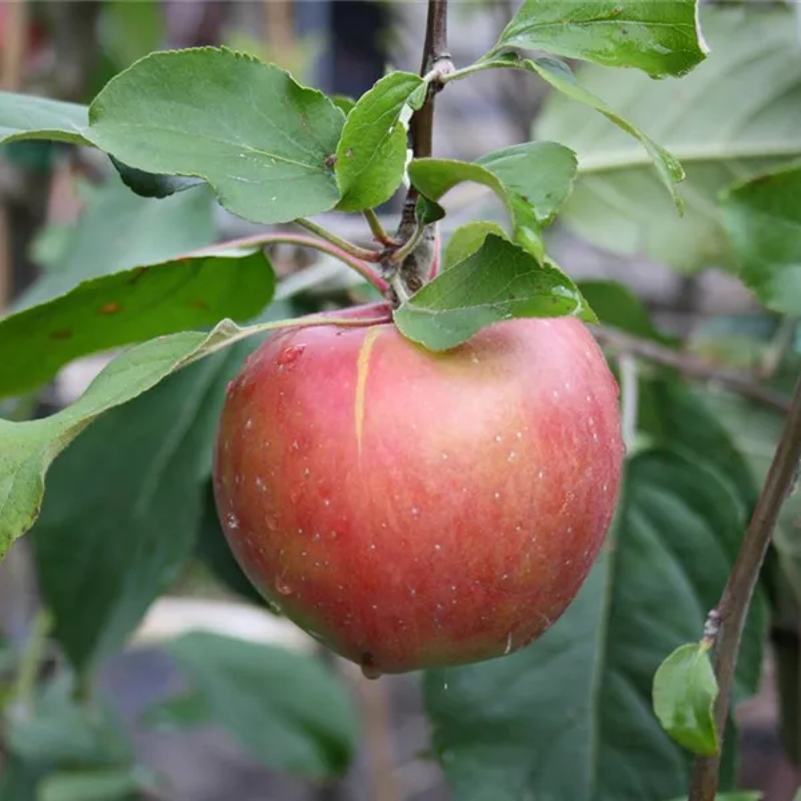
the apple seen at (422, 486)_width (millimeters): 77
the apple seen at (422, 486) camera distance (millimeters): 293
